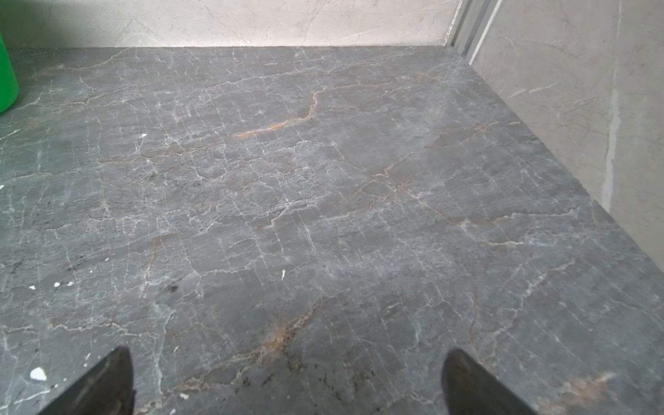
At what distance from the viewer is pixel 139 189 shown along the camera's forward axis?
21.8cm

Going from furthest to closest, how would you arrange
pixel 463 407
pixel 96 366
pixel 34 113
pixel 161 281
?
pixel 34 113, pixel 161 281, pixel 96 366, pixel 463 407

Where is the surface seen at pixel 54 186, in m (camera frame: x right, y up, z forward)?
(-0.209, 0.014, 0.207)

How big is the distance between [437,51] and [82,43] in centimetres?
45.7

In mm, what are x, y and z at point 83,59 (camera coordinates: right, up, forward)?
(-279, 155, 304)

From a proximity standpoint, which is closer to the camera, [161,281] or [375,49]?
[161,281]

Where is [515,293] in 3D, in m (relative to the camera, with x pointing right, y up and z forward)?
(0.115, -0.050, 0.220)

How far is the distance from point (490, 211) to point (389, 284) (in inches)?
4.25

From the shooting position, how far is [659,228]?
0.968 feet

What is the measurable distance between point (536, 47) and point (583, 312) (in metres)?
0.290

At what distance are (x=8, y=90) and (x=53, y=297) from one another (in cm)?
21.1

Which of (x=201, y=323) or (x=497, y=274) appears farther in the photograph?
(x=497, y=274)

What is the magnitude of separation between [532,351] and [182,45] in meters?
0.450

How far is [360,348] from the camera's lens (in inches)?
7.15

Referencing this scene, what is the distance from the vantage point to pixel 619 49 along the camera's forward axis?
0.308 metres

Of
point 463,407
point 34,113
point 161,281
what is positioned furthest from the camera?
point 34,113

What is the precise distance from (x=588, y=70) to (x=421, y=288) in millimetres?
288

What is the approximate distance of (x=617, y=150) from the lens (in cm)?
31.8

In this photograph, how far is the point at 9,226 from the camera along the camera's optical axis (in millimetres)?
184

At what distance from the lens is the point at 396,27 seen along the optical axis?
0.434 metres

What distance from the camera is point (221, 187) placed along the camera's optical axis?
0.761 feet

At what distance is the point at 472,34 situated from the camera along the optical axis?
17.46 inches
